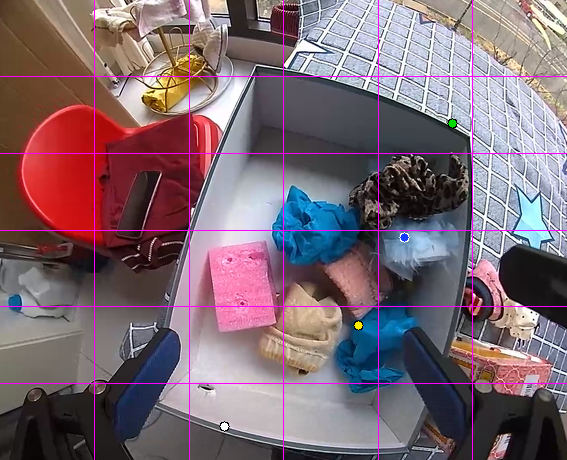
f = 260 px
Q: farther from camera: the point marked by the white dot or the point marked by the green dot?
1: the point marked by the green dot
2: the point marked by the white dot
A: 1
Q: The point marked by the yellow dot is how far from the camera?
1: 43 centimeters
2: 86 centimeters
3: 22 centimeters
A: 3
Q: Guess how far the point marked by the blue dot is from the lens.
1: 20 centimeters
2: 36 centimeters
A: 1
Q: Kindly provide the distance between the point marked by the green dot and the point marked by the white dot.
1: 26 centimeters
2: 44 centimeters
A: 2
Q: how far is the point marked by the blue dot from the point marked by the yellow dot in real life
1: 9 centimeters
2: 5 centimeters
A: 1
